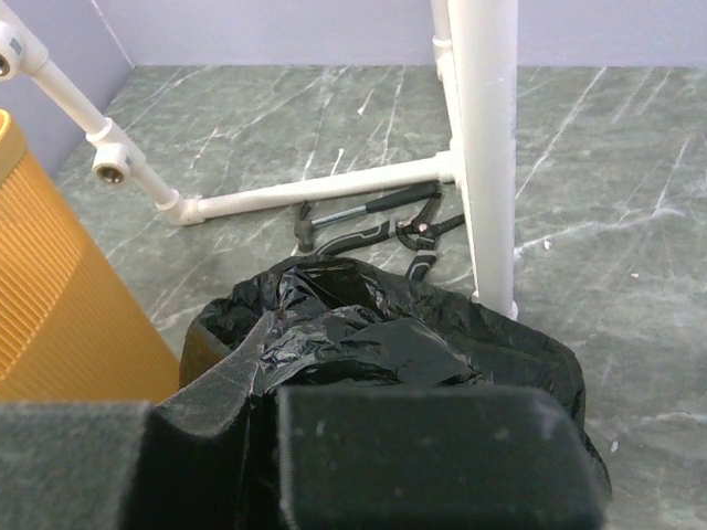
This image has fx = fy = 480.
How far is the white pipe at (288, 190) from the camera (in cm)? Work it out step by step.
Real size ≈ 32.0 cm
Endpoints: (189, 207), (447, 165)
Size in the image = √((447 - 189)² + (207 - 165)²) = 261 px
Depth = focal length × real size / size in the image = 480 × 32.0 / 261 = 58.9 cm
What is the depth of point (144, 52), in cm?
89.3
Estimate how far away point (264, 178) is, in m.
0.642
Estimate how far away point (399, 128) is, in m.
0.607
